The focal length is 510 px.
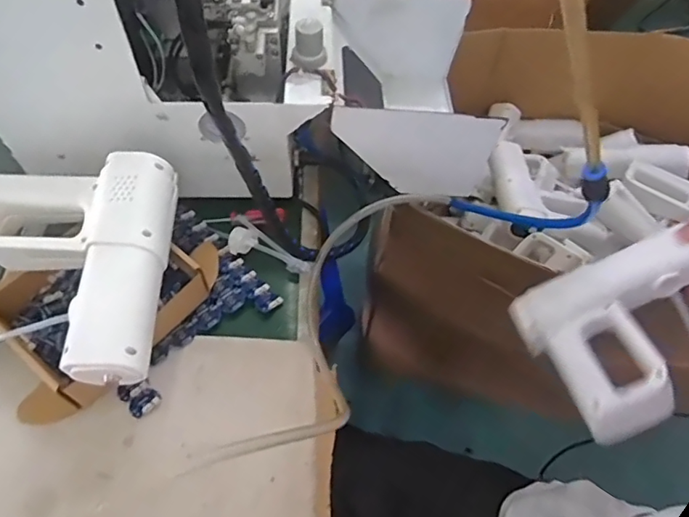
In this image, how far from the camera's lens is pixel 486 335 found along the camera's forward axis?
86.4 centimetres

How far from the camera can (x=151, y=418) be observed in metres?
0.466

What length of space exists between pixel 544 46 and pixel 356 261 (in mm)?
651

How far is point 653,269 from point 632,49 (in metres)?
0.591

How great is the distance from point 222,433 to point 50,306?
0.215 m

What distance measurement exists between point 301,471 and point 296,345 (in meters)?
0.116

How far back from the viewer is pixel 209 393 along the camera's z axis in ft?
1.588

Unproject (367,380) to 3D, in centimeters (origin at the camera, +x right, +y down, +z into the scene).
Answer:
(5.3, 28.9, 121.4)

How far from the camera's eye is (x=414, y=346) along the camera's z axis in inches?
41.51

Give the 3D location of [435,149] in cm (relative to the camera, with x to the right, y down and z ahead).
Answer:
(9.6, -11.6, 55.1)

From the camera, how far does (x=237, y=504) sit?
0.425m

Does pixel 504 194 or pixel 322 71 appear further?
pixel 504 194

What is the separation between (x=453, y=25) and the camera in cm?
67.0

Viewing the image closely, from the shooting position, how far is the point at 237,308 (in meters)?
0.531

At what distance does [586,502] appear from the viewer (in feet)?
1.831

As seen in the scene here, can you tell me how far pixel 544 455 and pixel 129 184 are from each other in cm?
108.1

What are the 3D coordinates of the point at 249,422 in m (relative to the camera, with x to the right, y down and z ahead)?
(-0.088, 0.152, 0.469)

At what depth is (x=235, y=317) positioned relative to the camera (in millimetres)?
529

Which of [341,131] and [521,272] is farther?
[521,272]

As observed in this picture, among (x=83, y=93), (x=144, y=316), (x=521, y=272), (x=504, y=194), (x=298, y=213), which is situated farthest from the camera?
(x=504, y=194)

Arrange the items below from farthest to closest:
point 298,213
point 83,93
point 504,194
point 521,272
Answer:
point 504,194 > point 521,272 > point 298,213 > point 83,93

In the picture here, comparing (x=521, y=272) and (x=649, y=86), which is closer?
(x=521, y=272)

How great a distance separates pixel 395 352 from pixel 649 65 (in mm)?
735
